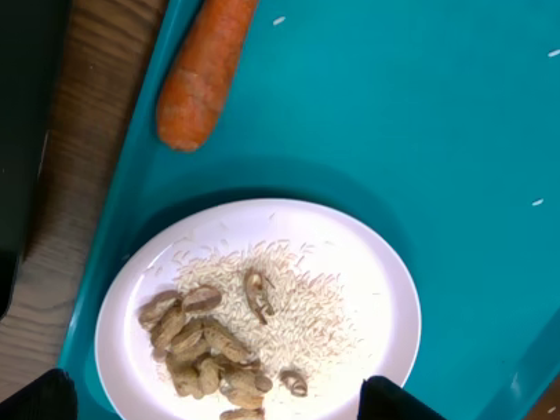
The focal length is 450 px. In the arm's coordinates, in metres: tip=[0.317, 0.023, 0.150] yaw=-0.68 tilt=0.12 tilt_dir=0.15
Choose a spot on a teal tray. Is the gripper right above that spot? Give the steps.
Teal tray: pixel (408, 117)
Where the gripper would land: (195, 196)
Error right in the image ≈ 0.109 m
Error up in the image ≈ 0.042 m
Image right, in the arm's axes = (cos(yaw), sin(yaw)) = (cos(-0.68), sin(-0.68)) = (0.778, -0.629)
Image up, in the arm's axes = (-sin(yaw), cos(yaw)) = (0.629, 0.778)
Move = error right × image right + error up × image up = 0.109 × (0.778, -0.629) + 0.042 × (0.629, 0.778) = (0.111, -0.036) m
New position = tip + move = (0.317, 0.023) + (0.111, -0.036) = (0.428, -0.013) m
Length of the move = √(0.111² + (-0.036)²) = 0.117 m
Lined up (within 0.02 m)? 0.117 ≥ 0.02, so no
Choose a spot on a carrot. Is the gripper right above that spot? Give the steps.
Carrot: pixel (195, 94)
Where the gripper would land: (195, 196)
Error right in the image ≈ -0.001 m
Error up in the image ≈ 0.053 m
Image right, in the arm's axes = (cos(yaw), sin(yaw)) = (cos(-0.68), sin(-0.68)) = (0.778, -0.629)
Image up, in the arm's axes = (-sin(yaw), cos(yaw)) = (0.629, 0.778)
Move = error right × image right + error up × image up = -0.001 × (0.778, -0.629) + 0.053 × (0.629, 0.778) = (0.033, 0.042) m
New position = tip + move = (0.317, 0.023) + (0.033, 0.042) = (0.350, 0.065) m
Length of the move = √(0.033² + 0.042²) = 0.053 m
Lined up (within 0.02 m)? 0.053 ≥ 0.02, so no
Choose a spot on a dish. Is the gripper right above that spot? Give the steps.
Dish: pixel (240, 226)
Where the gripper would land: (195, 196)
Error right in the image ≈ 0.023 m
Error up in the image ≈ -0.015 m
Image right, in the arm's axes = (cos(yaw), sin(yaw)) = (cos(-0.68), sin(-0.68)) = (0.778, -0.629)
Image up, in the arm's axes = (-sin(yaw), cos(yaw)) = (0.629, 0.778)
Move = error right × image right + error up × image up = 0.023 × (0.778, -0.629) + (-0.015) × (0.629, 0.778) = (0.008, -0.026) m
New position = tip + move = (0.317, 0.023) + (0.008, -0.026) = (0.325, -0.003) m
Length of the move = √(0.008² + (-0.026)²) = 0.027 m
Lined up (within 0.02 m)? 0.027 ≥ 0.02, so no
